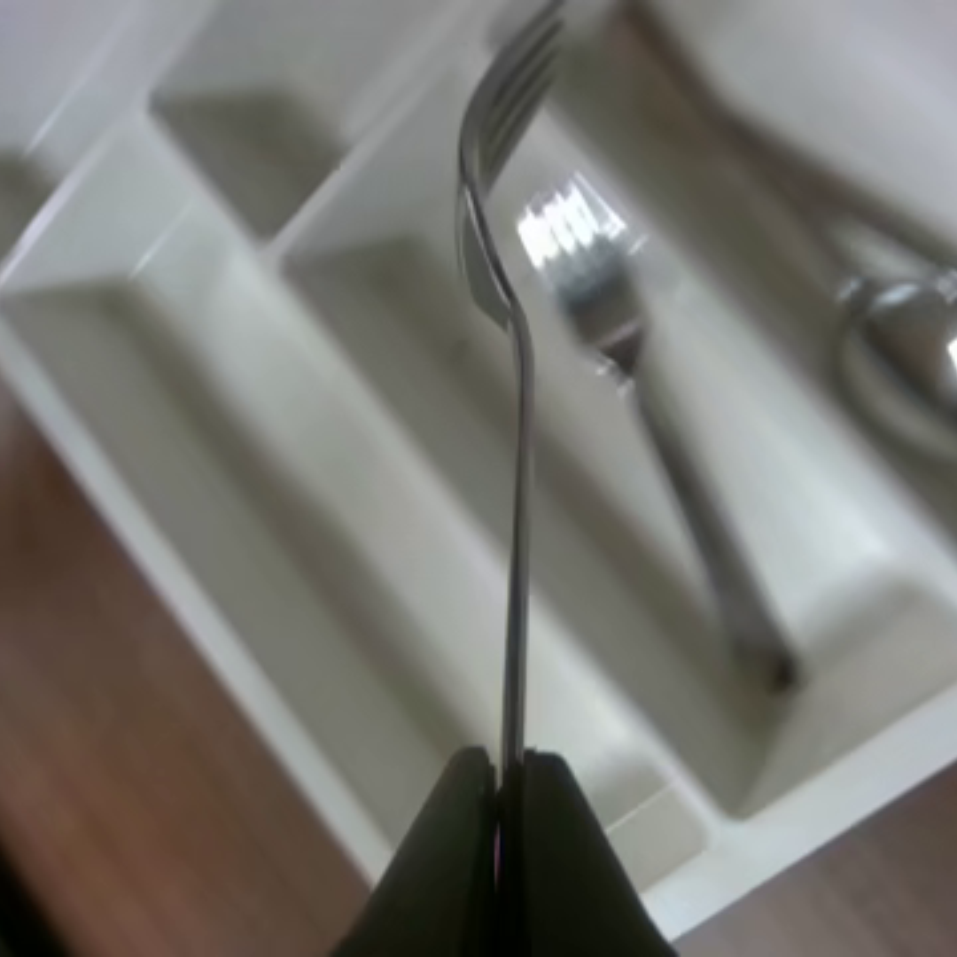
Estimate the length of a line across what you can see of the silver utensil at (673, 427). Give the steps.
Real size ≈ 18.5 cm
Endpoints: (554, 195), (799, 673)
Size in pixels = √((799 − 554)² + (673 − 195)²) = 537 px
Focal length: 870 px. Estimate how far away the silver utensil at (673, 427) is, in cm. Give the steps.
Distance from the camera = focal length × real size ÷ size in pixels = 870 × 18.5 ÷ 537 = 30.0 cm
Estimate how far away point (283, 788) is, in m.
0.375
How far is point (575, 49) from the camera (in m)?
0.304
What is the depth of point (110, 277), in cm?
36.8
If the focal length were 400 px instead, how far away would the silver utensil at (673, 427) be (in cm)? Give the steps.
Distance from the camera = focal length × real size ÷ size in pixels = 400 × 18.5 ÷ 537 = 13.8 cm
